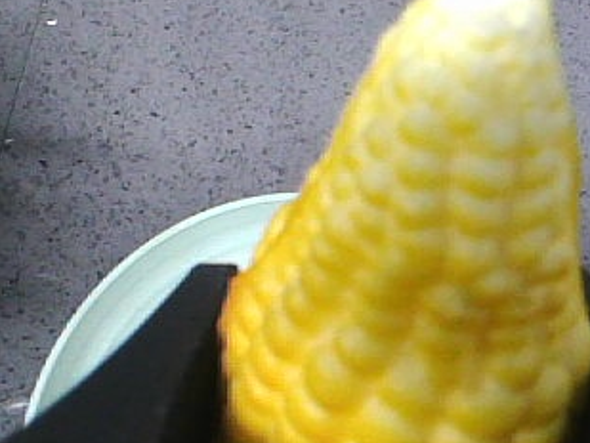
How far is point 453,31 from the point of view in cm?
8.1

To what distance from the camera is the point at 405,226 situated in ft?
0.28

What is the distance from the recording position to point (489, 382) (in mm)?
90

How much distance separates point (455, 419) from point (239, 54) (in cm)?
35.6

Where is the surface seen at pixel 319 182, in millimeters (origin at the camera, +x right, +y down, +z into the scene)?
(2, -4, 94)

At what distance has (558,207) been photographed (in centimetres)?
8.6

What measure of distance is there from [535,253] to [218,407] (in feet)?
0.12

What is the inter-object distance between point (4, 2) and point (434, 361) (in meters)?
0.39

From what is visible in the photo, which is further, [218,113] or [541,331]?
[218,113]

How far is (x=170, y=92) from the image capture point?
0.43 m

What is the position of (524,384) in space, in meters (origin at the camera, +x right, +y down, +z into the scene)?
(0.022, 0.015, 0.091)

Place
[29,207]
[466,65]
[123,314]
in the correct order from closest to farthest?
[466,65]
[123,314]
[29,207]

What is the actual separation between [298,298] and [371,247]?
1.0cm

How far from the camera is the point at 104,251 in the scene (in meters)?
0.41

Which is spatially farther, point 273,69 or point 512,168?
point 273,69

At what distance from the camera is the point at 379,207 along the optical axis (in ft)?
0.28

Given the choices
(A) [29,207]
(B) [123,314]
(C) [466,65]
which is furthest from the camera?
(A) [29,207]

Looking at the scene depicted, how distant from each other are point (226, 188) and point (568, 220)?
13.07 inches

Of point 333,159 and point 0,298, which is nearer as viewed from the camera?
point 333,159

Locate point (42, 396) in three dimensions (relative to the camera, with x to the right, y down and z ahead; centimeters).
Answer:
(-9.0, 6.2, 36.8)

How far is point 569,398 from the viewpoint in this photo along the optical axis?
9.4 centimetres

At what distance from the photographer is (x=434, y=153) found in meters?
0.08
